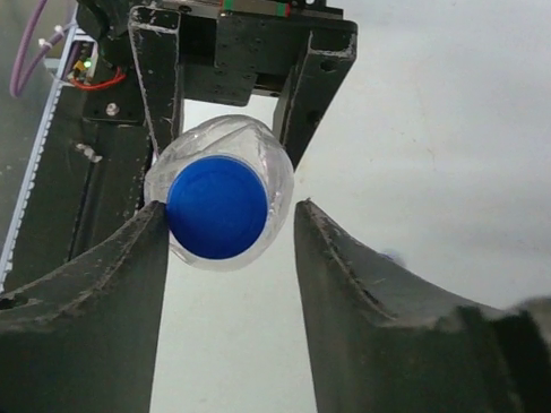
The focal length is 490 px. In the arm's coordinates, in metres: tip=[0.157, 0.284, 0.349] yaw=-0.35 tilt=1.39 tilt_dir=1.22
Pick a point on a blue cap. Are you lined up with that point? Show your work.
Blue cap: at (216, 208)
Spot straight below the gripper: (230, 210)
Offset right in the image: about -0.003 m
Offset up in the image: about -0.003 m
Image right, in the arm's axes = (cos(yaw), sin(yaw)) = (cos(-0.35), sin(-0.35)) = (0.939, -0.343)
Image up, in the arm's axes = (-sin(yaw), cos(yaw)) = (0.343, 0.939)
Move = offset right * image right + offset up * image up = -0.003 * (0.939, -0.343) + (-0.003) * (0.343, 0.939) = (-0.004, -0.002) m
New position = tip + move = (0.157, 0.284) + (-0.004, -0.002) = (0.153, 0.282) m
Distance to move = sqrt((-0.004)^2 + (-0.002)^2) = 0.004 m
Lined up (within 0.02 m)? 0.004 < 0.02, so yes
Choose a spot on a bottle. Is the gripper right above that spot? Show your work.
Bottle: at (220, 177)
Spot straight below the gripper: (230, 210)
Offset right in the image: about -0.003 m
Offset up in the image: about 0.005 m
Image right, in the arm's axes = (cos(yaw), sin(yaw)) = (cos(-0.35), sin(-0.35)) = (0.939, -0.343)
Image up, in the arm's axes = (-sin(yaw), cos(yaw)) = (0.343, 0.939)
Move = offset right * image right + offset up * image up = -0.003 * (0.939, -0.343) + 0.005 * (0.343, 0.939) = (-0.001, 0.006) m
New position = tip + move = (0.157, 0.284) + (-0.001, 0.006) = (0.156, 0.290) m
Distance to move = sqrt((-0.001)^2 + 0.006^2) = 0.006 m
Lined up (within 0.02 m)? 0.006 < 0.02, so yes
